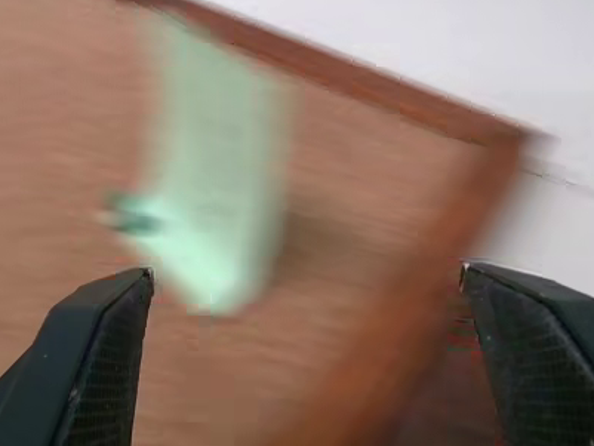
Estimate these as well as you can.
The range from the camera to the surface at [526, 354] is 85 millimeters.
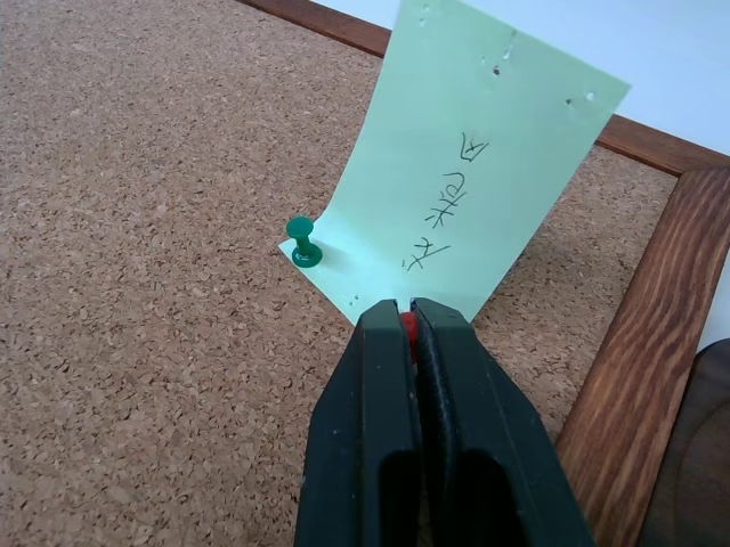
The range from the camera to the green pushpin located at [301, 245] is 112 millimeters.
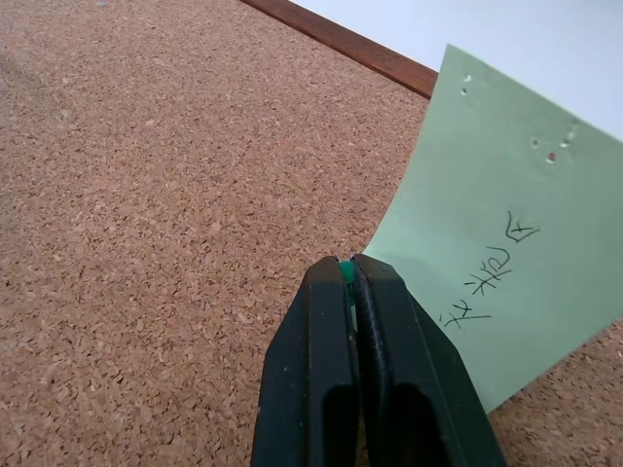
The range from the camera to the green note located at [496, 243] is 79 millimeters.
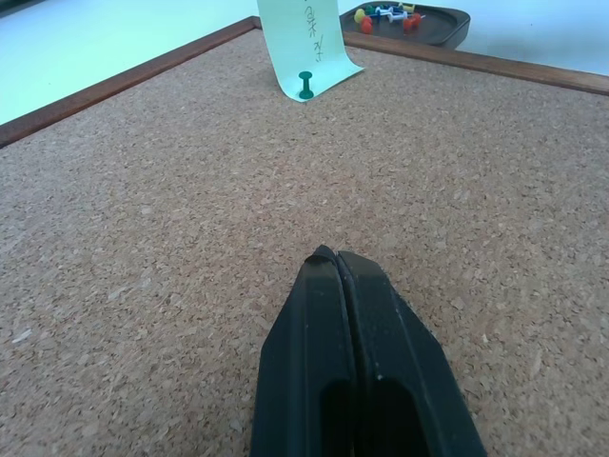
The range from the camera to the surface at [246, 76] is 214 millimeters.
